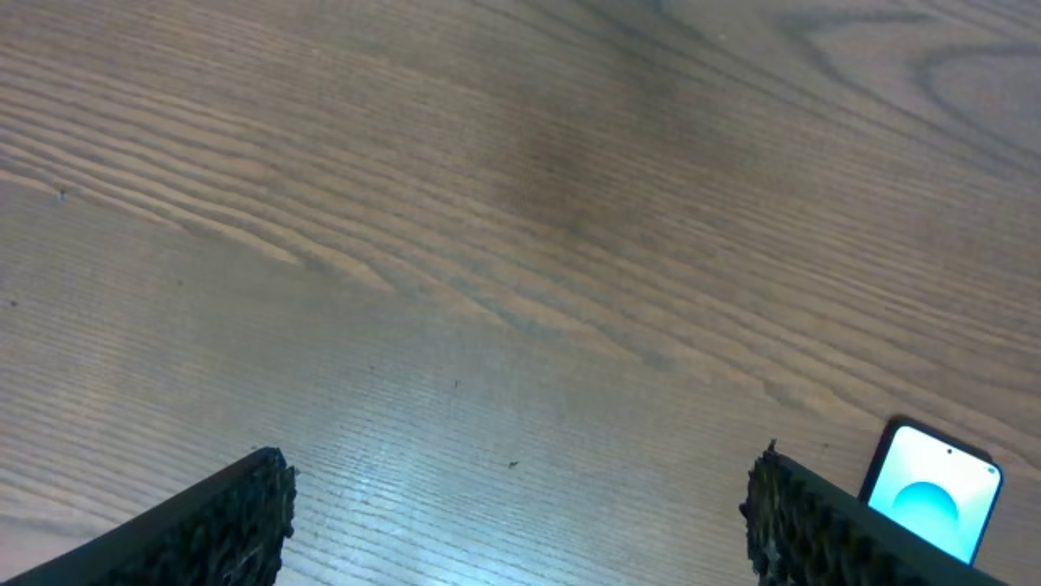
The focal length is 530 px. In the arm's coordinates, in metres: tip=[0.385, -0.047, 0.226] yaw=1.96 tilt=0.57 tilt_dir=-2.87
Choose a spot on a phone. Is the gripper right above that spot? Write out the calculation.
Phone: at (934, 479)
Spot straight below the gripper: (494, 388)
Error right in the picture: about 0.273 m
Error up in the picture: about -0.055 m
Picture right, in the arm's axes = (cos(yaw), sin(yaw)) = (cos(1.96), sin(1.96)) = (-0.379, 0.925)
Picture up, in the arm's axes = (-sin(yaw), cos(yaw)) = (-0.925, -0.379)
Move = error right * picture right + error up * picture up = 0.273 * (-0.379, 0.925) + (-0.055) * (-0.925, -0.379) = (-0.053, 0.273) m
New position = tip + move = (0.385, -0.047) + (-0.053, 0.273) = (0.332, 0.226) m
Distance to move = sqrt((-0.053)^2 + 0.273^2) = 0.278 m
Lined up (within 0.02 m)? 0.278 >= 0.02, so no
